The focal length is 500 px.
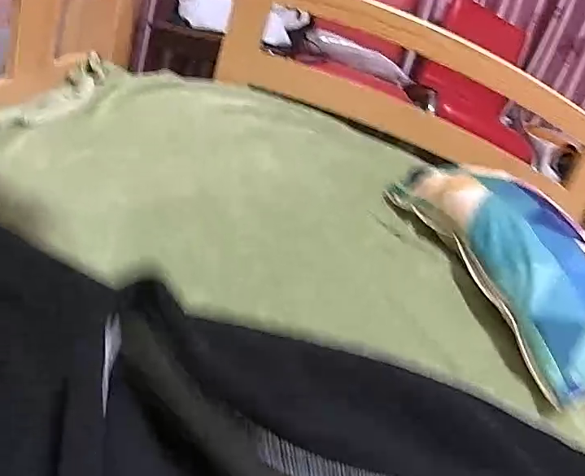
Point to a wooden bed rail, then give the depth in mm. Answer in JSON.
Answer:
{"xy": [354, 14], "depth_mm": 786}

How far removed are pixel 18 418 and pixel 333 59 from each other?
1619mm

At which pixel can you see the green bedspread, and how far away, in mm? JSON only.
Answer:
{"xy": [232, 185], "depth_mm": 569}

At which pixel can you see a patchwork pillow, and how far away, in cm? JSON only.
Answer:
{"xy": [532, 273], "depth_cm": 48.5}

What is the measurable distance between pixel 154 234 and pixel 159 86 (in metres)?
0.44

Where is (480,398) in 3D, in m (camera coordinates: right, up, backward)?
(0.141, -0.106, -0.335)

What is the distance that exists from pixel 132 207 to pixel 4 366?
9.63 inches

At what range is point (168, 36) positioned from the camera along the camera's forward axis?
156.2 centimetres

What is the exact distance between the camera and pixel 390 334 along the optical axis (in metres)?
0.42

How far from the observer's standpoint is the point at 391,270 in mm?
520

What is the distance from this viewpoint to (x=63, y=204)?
1.412ft

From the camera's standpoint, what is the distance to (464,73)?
0.81m

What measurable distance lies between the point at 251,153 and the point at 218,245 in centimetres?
24.5

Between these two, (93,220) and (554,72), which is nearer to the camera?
(93,220)

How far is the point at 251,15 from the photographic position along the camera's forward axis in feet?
2.63

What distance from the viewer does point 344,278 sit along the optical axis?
473 mm

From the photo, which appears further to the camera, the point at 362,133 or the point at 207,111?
the point at 362,133

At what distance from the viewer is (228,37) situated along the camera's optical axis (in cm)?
82.1

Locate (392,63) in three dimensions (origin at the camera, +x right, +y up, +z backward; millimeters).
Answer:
(361, 616, -1655)

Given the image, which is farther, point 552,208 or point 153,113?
point 153,113
